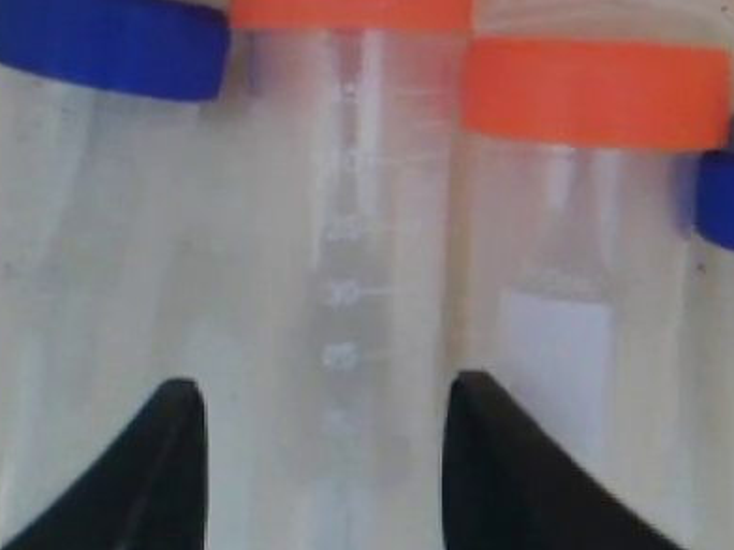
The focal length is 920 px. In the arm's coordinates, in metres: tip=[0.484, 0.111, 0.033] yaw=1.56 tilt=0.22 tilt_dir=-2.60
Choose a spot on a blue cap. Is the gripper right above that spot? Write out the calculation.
Blue cap: at (51, 27)
Spot straight below the gripper: (339, 386)
Error right in the picture ~ -0.036 m
Error up in the picture ~ 0.053 m
Picture right, in the arm's axes = (cos(yaw), sin(yaw)) = (cos(1.56), sin(1.56)) = (0.011, 1.000)
Picture up, in the arm's axes = (-sin(yaw), cos(yaw)) = (-1.000, 0.011)
Move = error right * picture right + error up * picture up = -0.036 * (0.011, 1.000) + 0.053 * (-1.000, 0.011) = (-0.053, -0.035) m
New position = tip + move = (0.484, 0.111) + (-0.053, -0.035) = (0.431, 0.076) m
Length of the move = sqrt((-0.053)**2 + (-0.035)**2) = 0.064 m
Lined up (within 0.02 m)? 0.064 >= 0.02, so no
